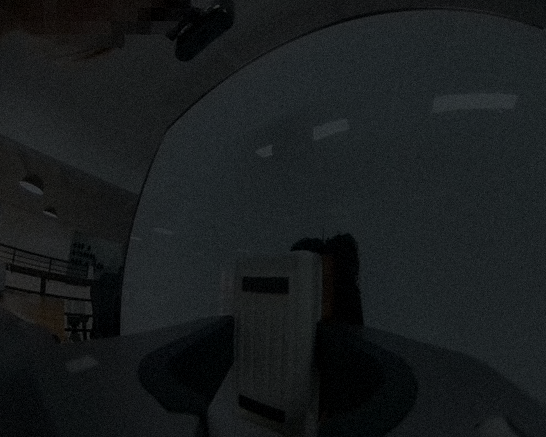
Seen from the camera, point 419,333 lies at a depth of 2.6in.
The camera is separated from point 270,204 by 6.2in.
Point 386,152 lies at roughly 4.6in from the camera.
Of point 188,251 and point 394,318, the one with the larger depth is point 188,251.
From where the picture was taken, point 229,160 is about 8.7in away.
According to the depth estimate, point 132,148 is 91.7in from the camera.
